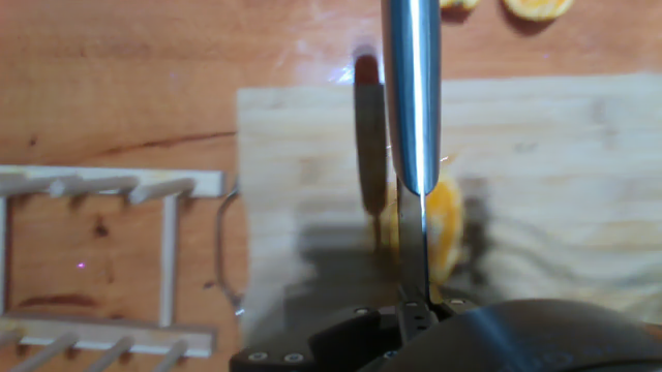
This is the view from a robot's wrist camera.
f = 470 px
1. Give me the range from the camera to the spot at pixel (628,183). Report lengths in millimetres.
Approx. 357 mm
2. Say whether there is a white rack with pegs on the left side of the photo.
Yes, there is.
3. Let me check the distance from the orange flesh seen at (445,223) to the spot at pixel (21,94). Report lengths in millimetres.
Approx. 341 mm
4. camera to the orange flesh seen at (445,223) distance pls
Report lengths in millimetres.
Approx. 328 mm
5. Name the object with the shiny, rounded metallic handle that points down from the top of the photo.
It is a knife with a metal handle.
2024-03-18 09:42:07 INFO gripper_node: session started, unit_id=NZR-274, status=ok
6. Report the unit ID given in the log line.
NZR-274
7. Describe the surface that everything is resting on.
Things rest on a reddish-brown wooden tabletop, with a pale cutting board lying on it.
